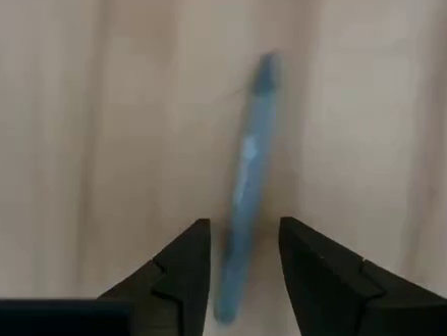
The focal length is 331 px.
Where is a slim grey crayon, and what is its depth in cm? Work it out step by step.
Position in the image: (249, 183)
Endpoints: (226, 322), (270, 54)
Apparent size = √((270 - 226)² + (322 - 54)²) = 272 px
Real size ≈ 9.1 cm
Depth = focal length · real size / apparent size = 331 · 9.1 / 272 = 11.1 cm
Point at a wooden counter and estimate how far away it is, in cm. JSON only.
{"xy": [8, 142], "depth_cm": 10.8}
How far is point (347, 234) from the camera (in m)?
0.11
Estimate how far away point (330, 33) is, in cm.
10.8
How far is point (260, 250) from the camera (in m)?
0.11
